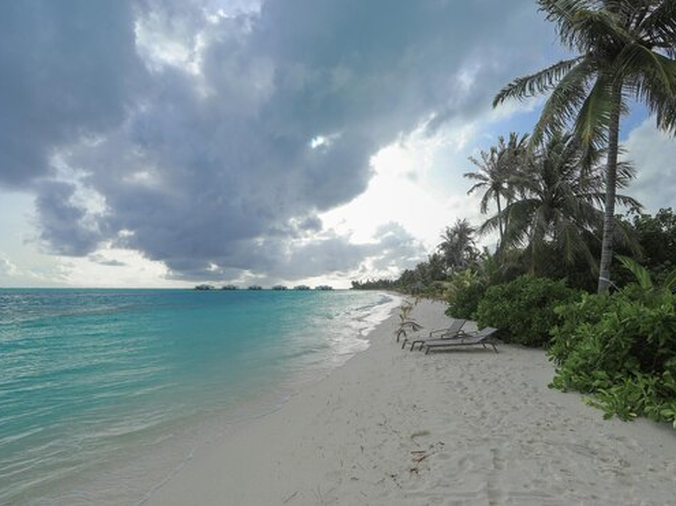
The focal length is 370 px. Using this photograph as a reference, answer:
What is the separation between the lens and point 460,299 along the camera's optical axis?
17763mm

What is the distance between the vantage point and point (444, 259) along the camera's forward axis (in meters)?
50.2

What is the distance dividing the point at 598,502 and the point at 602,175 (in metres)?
17.0

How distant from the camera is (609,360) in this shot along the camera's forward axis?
4990 millimetres

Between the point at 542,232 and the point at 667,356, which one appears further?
the point at 542,232

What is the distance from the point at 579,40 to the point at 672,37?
6.85 ft

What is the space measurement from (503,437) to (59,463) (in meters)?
5.81

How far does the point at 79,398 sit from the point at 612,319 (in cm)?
1047

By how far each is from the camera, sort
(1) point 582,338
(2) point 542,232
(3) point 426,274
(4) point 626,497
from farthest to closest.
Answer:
(3) point 426,274
(2) point 542,232
(1) point 582,338
(4) point 626,497

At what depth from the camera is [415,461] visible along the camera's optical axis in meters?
3.75

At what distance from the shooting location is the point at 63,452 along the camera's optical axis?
5661mm

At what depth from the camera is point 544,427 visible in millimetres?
4246

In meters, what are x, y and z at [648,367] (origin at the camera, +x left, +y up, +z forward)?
(-4.30, -1.59, 4.68)

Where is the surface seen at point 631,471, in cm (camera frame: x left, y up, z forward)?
(-272, -202, 314)

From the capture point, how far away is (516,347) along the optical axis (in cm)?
1022

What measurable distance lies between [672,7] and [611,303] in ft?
23.8

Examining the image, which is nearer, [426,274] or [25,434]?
[25,434]

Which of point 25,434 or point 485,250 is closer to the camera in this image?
point 25,434

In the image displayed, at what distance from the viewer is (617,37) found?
8.29m

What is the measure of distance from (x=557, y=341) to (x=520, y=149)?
17408 millimetres

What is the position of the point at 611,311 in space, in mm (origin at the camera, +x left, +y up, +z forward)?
(-4322, -934, 5394)

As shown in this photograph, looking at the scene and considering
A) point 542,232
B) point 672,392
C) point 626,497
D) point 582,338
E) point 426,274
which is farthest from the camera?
point 426,274

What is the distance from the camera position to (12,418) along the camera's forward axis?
24.5 feet
